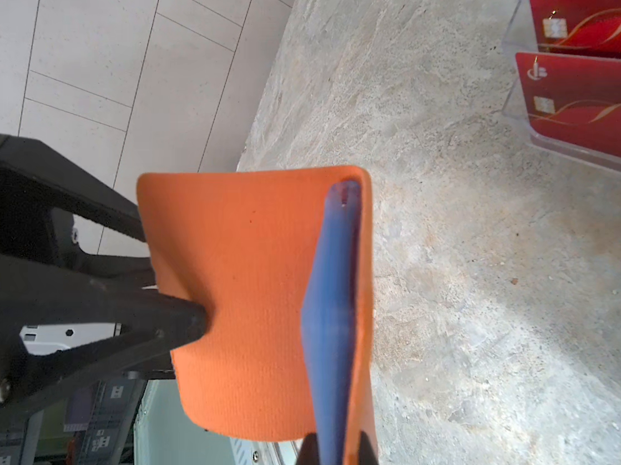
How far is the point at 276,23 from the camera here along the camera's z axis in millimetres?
625

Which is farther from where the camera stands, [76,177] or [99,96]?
[99,96]

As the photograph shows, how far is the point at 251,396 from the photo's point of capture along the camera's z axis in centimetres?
14.5

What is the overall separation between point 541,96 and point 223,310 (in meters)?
0.175

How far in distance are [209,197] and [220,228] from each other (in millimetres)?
10

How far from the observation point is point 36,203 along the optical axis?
13.9 centimetres

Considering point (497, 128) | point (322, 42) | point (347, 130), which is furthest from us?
point (322, 42)

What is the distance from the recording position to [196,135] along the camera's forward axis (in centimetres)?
65.8

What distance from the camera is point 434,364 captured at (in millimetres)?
238

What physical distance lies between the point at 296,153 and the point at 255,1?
297mm

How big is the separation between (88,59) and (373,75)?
44.4 centimetres

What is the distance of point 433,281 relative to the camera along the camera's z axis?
0.824ft

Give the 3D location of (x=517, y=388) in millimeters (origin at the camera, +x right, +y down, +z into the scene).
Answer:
(110, 78, 191)

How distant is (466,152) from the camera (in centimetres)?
24.8

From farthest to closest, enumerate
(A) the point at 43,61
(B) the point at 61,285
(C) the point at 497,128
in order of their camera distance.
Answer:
(A) the point at 43,61, (C) the point at 497,128, (B) the point at 61,285

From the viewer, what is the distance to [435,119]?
27.7 centimetres

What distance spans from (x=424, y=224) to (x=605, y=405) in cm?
14.3

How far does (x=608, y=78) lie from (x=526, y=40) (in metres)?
0.047

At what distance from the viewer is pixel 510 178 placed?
21.7 cm

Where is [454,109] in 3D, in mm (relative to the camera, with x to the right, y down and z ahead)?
(104, -82, 264)

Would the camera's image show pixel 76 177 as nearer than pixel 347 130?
Yes

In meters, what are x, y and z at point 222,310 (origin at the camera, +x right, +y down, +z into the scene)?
(-0.032, 0.027, 0.137)

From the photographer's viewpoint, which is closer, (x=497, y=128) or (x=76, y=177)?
(x=76, y=177)
